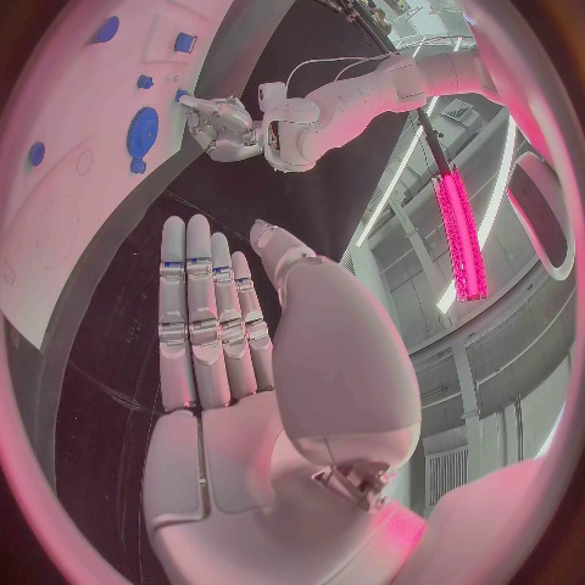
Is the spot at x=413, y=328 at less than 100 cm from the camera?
No
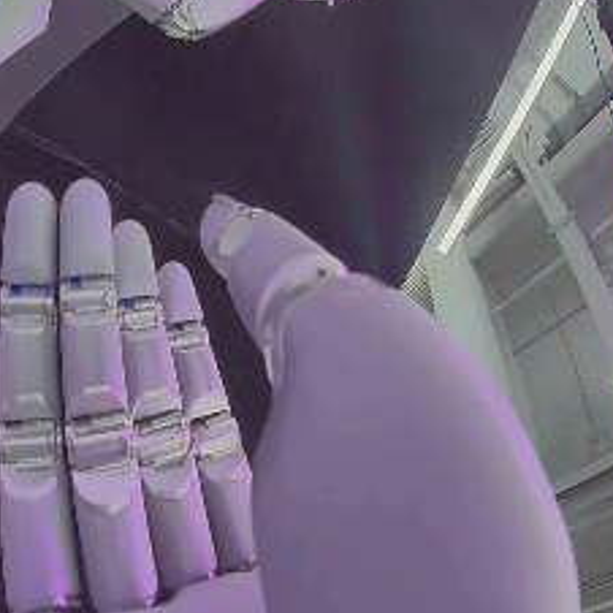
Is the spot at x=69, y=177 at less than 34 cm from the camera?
No
